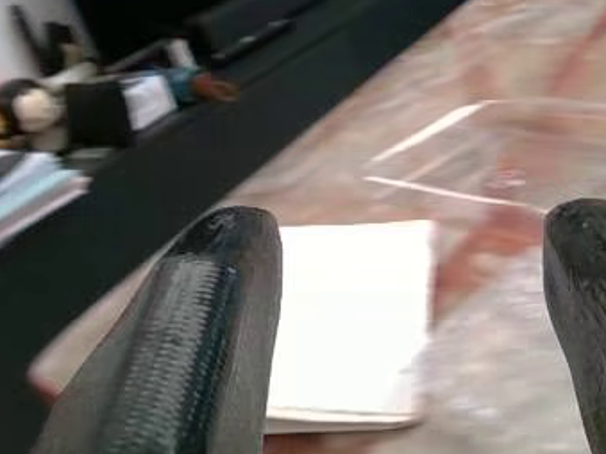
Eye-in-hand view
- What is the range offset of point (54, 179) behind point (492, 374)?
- Approx. 76.0 centimetres.
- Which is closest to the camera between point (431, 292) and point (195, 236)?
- Point (195, 236).
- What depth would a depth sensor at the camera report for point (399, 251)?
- Approx. 28.7 centimetres.
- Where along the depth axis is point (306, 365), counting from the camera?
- Approx. 24.5 centimetres.
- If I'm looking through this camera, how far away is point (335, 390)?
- Approx. 23.4 centimetres.
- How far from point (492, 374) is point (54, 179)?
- Approx. 85.8 centimetres.
